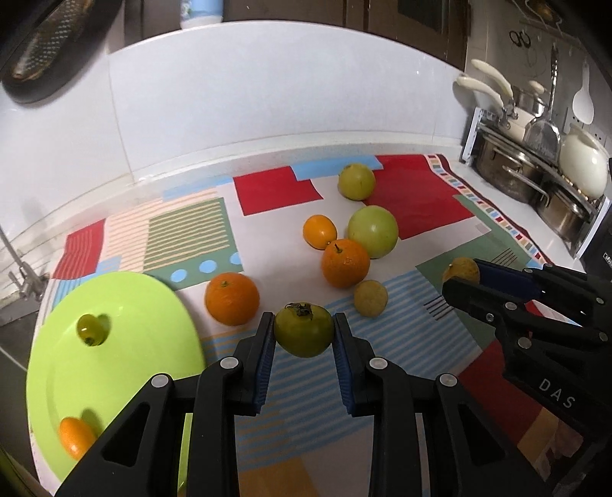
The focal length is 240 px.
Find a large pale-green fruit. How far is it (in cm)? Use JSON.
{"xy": [373, 230], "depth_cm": 19.8}
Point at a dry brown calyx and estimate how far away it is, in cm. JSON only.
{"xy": [303, 310], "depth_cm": 10.6}
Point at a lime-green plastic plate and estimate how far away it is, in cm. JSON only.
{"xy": [144, 367], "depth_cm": 13.3}
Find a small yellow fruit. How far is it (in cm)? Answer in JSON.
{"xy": [369, 298], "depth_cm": 16.8}
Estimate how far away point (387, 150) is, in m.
0.387
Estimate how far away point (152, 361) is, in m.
0.136
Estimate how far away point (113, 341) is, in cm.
14.3
